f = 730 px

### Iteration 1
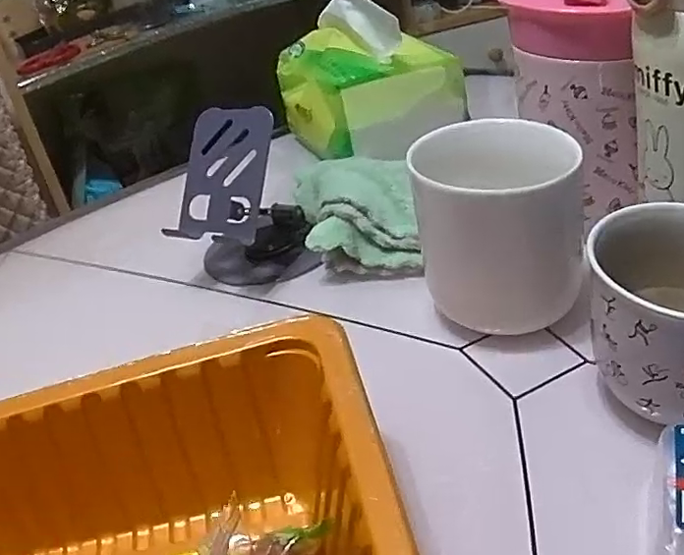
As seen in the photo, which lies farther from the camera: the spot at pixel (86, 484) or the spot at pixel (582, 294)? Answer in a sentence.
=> Comparing the spot at pixel (582, 294) and the spot at pixel (86, 484), the more distant object is the spot at pixel (582, 294).

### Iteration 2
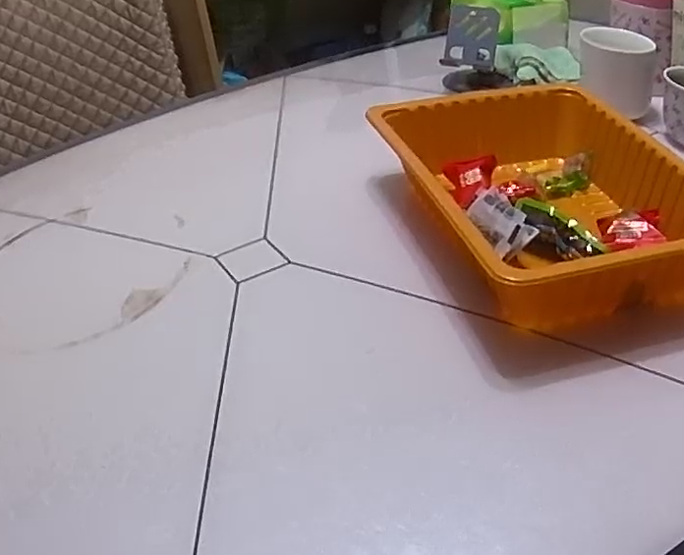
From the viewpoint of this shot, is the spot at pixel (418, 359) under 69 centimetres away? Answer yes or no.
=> yes
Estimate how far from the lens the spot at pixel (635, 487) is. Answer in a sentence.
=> The spot at pixel (635, 487) has a depth from the camera of 37.6 centimetres.
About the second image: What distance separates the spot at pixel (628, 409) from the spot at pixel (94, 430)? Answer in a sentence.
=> In the real scene, the spot at pixel (628, 409) and the spot at pixel (94, 430) are separated by 33.5 centimetres, point to point.
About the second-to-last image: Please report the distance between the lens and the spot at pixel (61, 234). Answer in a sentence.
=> The picture puts the spot at pixel (61, 234) at a depth of 56.8 centimetres.
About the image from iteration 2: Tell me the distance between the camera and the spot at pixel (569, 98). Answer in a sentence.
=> The estimated depth of the spot at pixel (569, 98) from the camera is 65.9 centimetres.
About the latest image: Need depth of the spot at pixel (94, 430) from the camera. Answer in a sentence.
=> The spot at pixel (94, 430) sits 43.9 centimetres from the camera.
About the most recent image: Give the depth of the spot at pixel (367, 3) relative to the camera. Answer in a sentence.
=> In camera coordinates, the spot at pixel (367, 3) has a depth of 176.3 centimetres.
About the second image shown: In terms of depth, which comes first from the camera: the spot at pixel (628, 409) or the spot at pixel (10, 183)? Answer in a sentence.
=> Of the spot at pixel (628, 409) and the spot at pixel (10, 183), the shallower in depth is the spot at pixel (628, 409).
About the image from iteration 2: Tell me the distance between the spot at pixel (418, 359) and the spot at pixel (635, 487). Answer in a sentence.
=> The spot at pixel (418, 359) and the spot at pixel (635, 487) sit about 16.1 centimetres from each other.
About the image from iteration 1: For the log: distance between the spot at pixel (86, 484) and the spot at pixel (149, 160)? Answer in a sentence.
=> As the crow flies, the spot at pixel (86, 484) to the spot at pixel (149, 160) is 112.4 centimetres.
